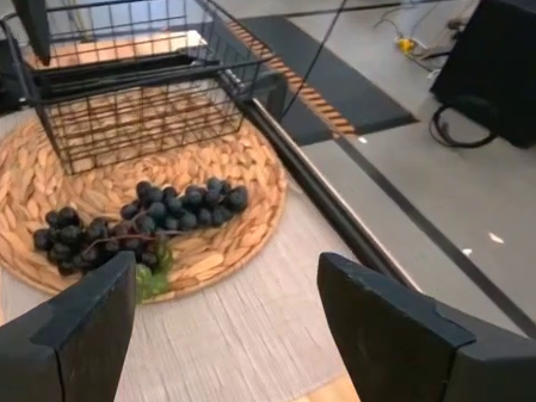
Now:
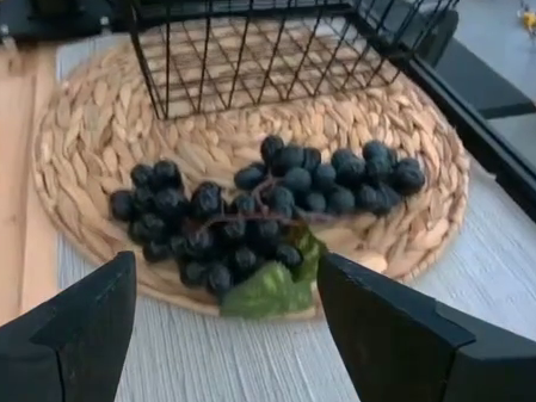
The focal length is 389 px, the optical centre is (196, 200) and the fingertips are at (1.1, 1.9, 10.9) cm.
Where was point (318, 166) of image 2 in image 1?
[171, 199]
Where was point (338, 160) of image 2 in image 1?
[187, 193]
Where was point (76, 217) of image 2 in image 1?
[10, 252]
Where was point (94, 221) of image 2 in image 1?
[23, 253]
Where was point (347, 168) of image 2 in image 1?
[189, 199]
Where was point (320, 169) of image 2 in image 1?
[171, 201]
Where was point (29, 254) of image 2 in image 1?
out of view
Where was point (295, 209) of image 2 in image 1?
[155, 229]
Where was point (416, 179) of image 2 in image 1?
[238, 201]
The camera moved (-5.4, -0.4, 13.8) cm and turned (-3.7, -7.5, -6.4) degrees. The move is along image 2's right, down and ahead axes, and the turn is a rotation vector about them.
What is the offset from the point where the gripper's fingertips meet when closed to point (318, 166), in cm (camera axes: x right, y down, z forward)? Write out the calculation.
Same point in image 1: (171, 199)
Lens distortion: small
Corrected for the turn = (171, 199) rotated by (3.7, 7.5, 6.4) degrees = (224, 174)
Parallax in x = 224 - 318 = -94 px
Pixels from centre = 224 - 196 = 28 px
Depth = (focal length * move right - pixels from centre * move ahead) / parallax = (389 * (-5.4) - 28 * 13.8) / (-94) = (-2100.6 - 386.4) / (-94) = -2487 / (-94) = 26.5 cm
Right of the camera = (x - centre x) * depth / focal length = (318 - 196) * 26.5 / 389 = 8.3 cm
Down from the camera = (y - centre y) * depth / focal length = (166 - 200) * 26.5 / 389 = -2.3 cm
From the fingertips = (right, down, depth) - fingertips = (8.3, -2.3, 26.5) - (1.1, 1.9, 10.9) = (7.2, -4.2, 15.6) cm
Would closing now pinch that exact spot? no
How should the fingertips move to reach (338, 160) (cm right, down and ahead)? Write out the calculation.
Same point in image 1: (187, 193)
Lens distortion: small
Corrected for the turn = (187, 193) rotated by (3.7, 7.5, 6.4) degrees = (240, 170)
Parallax in x = 240 - 338 = -98 px
Pixels from centre = 240 - 196 = 44 px
Depth = (focal length * move right - pixels from centre * move ahead) / parallax = (389 * (-5.4) - 44 * 13.8) / (-98) = (-2100.6 - 607.2) / (-98) = -2707.8 / (-98) = 27.6 cm
Right of the camera = (x - centre x) * depth / focal length = (338 - 196) * 27.6 / 389 = 10.1 cm
Down from the camera = (y - centre y) * depth / focal length = (160 - 200) * 27.6 / 389 = -2.8 cm
From the fingertips = (right, down, depth) - fingertips = (10.1, -2.8, 27.6) - (1.1, 1.9, 10.9) = (9.0, -4.7, 16.7) cm
Would closing now pinch that exact spot? no
